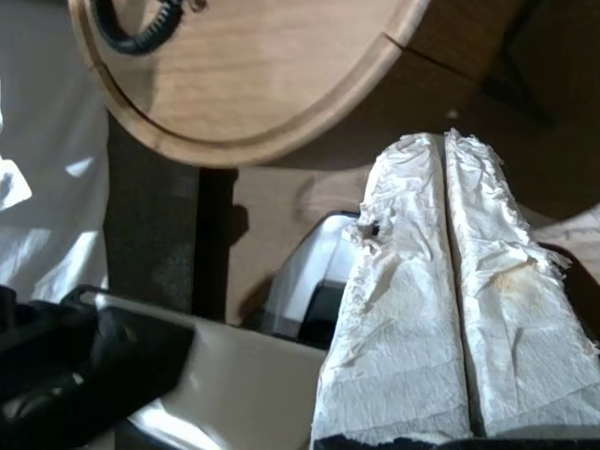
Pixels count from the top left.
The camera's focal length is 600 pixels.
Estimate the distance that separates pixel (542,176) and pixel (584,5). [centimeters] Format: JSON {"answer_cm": 27.5}
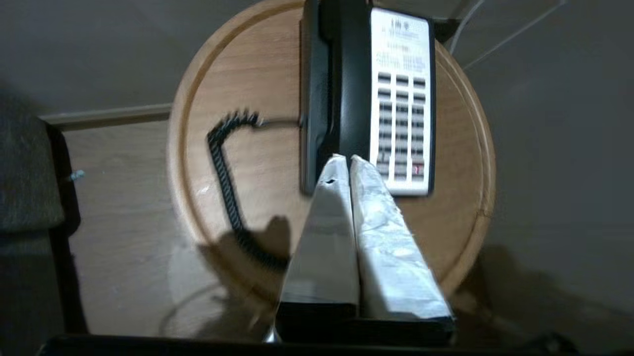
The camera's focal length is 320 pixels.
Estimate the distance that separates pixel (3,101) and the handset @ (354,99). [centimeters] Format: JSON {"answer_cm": 63.2}
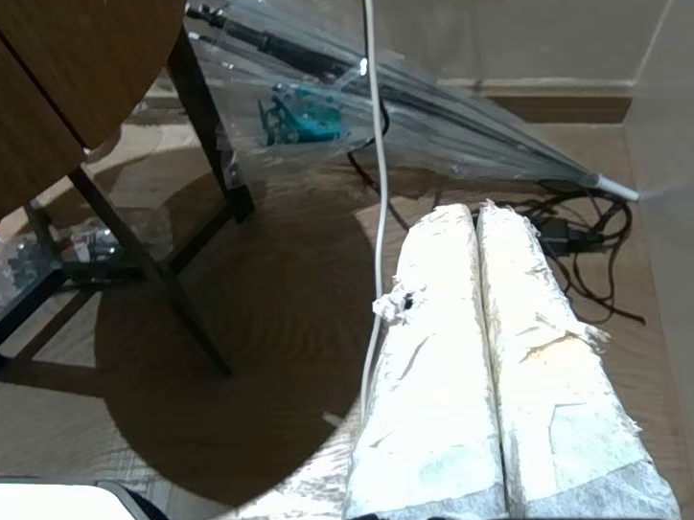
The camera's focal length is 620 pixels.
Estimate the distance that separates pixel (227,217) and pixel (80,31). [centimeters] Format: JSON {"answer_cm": 52.3}
